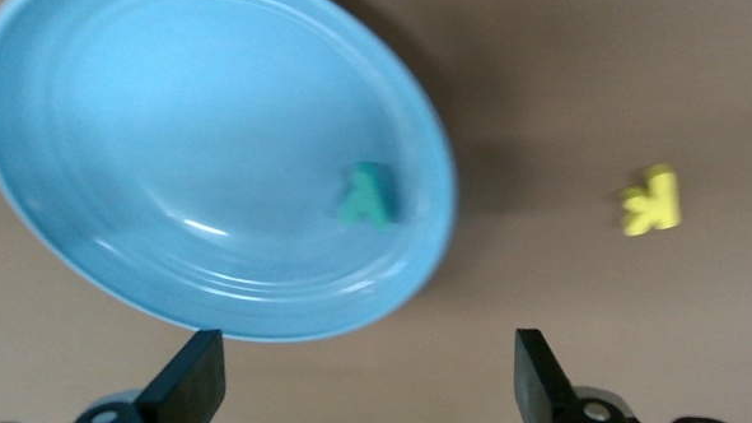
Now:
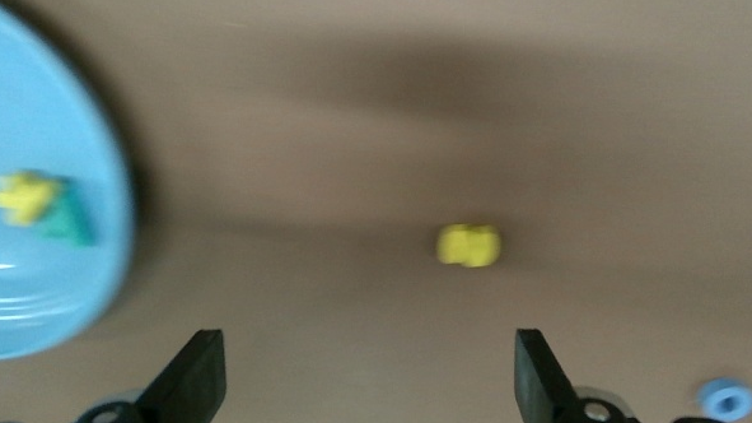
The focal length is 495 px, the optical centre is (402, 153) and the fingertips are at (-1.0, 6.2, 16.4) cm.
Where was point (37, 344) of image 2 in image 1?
[377, 314]
